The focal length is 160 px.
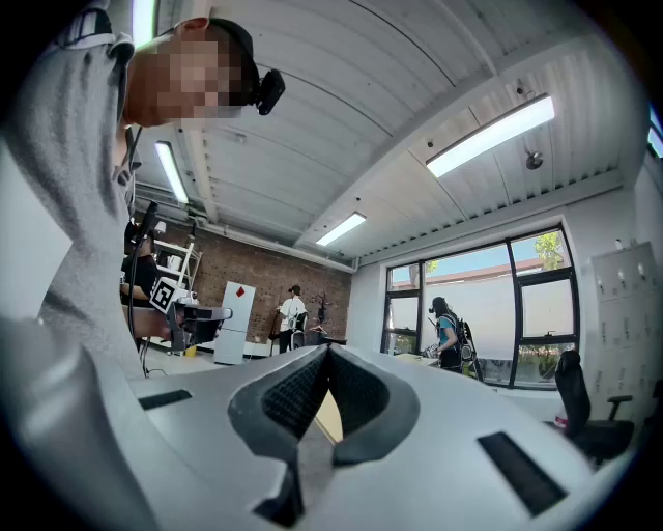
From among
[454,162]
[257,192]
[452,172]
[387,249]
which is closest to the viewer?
[454,162]

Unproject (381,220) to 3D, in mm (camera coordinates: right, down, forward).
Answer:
(868, -834, 2562)

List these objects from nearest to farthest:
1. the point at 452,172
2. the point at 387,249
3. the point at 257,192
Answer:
the point at 452,172 → the point at 257,192 → the point at 387,249

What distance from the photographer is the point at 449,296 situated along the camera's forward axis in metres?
2.477

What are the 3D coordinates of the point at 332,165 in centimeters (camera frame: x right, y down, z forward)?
(0.7, -122.0, 164.9)

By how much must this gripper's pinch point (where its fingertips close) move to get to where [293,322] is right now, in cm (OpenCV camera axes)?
(-66.5, 89.7, 255.7)

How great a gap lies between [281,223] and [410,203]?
95.89 inches

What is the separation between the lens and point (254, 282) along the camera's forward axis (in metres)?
3.320

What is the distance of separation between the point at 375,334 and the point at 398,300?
948 mm

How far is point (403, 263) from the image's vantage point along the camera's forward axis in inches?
137.51

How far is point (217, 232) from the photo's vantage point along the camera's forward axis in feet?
9.327

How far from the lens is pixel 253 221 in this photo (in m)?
3.104

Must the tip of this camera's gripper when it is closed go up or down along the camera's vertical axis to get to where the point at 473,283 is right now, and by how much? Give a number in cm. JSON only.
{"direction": "down", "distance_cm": 20.2}

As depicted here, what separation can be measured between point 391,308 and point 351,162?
10.414 feet

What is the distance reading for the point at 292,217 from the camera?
2.839m

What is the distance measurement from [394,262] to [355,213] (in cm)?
202.2

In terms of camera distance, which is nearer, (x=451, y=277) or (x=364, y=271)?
(x=451, y=277)

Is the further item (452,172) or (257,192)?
(257,192)

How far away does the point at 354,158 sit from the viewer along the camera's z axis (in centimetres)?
151.0

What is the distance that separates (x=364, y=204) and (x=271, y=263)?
8.165 ft

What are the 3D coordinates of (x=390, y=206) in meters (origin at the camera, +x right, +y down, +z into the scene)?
(0.886, -0.935, 2.192)

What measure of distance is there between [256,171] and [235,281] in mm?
2334

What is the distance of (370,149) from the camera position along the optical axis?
1.380 m

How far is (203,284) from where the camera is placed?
2.746 metres

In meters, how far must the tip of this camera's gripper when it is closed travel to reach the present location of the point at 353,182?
1.895

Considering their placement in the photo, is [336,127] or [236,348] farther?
[236,348]

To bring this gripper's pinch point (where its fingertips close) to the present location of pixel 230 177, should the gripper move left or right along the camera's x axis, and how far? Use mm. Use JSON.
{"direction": "left", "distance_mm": 1503}
